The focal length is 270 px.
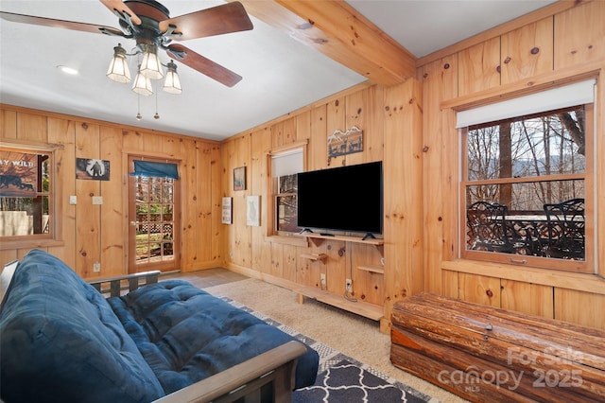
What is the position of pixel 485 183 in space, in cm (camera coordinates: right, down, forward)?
(153, -15, 223)

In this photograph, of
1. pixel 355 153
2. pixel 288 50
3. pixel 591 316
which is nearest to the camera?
pixel 591 316

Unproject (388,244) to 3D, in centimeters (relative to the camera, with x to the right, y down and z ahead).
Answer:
(82, 41, 253)

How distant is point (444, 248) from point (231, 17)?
2.32 m

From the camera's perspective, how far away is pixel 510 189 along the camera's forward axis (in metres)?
2.13

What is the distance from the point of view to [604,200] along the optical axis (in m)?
1.69

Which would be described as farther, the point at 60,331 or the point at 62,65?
the point at 62,65

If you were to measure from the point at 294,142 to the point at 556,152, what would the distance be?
9.01 ft

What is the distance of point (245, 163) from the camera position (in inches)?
188

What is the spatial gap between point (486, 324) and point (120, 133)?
5.25 m

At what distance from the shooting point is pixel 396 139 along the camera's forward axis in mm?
2500

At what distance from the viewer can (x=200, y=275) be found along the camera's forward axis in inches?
185

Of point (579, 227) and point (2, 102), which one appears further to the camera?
point (2, 102)

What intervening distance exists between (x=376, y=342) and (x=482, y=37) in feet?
8.75

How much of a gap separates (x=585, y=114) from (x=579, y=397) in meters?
1.73

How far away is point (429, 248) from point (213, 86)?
2.80 meters

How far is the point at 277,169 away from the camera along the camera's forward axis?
4203mm

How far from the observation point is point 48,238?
12.4ft

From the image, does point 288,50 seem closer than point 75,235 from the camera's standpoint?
Yes

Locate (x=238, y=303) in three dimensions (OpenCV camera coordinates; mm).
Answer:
(-798, 1272, 3336)

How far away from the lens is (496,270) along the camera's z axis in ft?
6.74

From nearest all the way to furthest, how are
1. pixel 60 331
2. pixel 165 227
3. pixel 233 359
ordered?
pixel 60 331
pixel 233 359
pixel 165 227

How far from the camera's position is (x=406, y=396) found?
1.69 meters
